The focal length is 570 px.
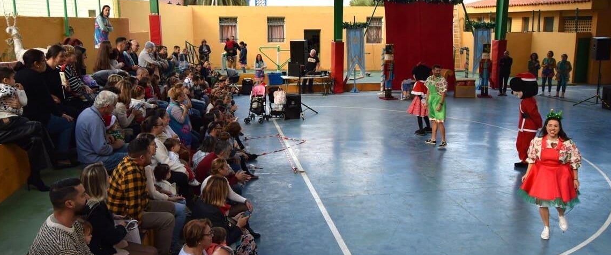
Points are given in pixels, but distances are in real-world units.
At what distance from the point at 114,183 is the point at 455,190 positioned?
5.14 metres

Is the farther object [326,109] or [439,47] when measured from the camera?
[439,47]

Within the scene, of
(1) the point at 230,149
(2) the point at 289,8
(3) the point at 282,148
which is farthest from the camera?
(2) the point at 289,8

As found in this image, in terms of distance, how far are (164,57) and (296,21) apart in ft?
53.0

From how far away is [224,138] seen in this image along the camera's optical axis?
7.98 metres

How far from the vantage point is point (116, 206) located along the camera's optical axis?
17.0 ft

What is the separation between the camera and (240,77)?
23313 millimetres

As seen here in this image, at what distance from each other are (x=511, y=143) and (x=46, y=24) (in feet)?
36.6

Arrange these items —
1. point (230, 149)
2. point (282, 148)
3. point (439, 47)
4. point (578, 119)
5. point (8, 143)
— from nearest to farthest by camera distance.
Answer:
point (8, 143) < point (230, 149) < point (282, 148) < point (578, 119) < point (439, 47)

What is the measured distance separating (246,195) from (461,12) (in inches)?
1013

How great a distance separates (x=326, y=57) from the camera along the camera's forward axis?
99.6 feet

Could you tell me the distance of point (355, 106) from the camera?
667 inches

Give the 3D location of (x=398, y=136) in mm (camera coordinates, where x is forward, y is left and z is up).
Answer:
(12431, -2022, -198)

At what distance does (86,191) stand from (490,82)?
19044mm

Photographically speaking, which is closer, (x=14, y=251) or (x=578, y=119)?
(x=14, y=251)

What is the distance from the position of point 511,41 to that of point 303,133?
56.0ft

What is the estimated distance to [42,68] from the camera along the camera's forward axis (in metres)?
6.49

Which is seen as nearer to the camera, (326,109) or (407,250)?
(407,250)

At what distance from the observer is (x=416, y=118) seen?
14.6 meters

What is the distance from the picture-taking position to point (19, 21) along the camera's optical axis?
13.2m

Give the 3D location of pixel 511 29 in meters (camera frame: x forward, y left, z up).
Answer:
(29.48, -10.62, 5.06)

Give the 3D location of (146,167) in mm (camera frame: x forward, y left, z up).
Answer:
(5737, 1599, -403)

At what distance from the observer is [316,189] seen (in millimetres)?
8589
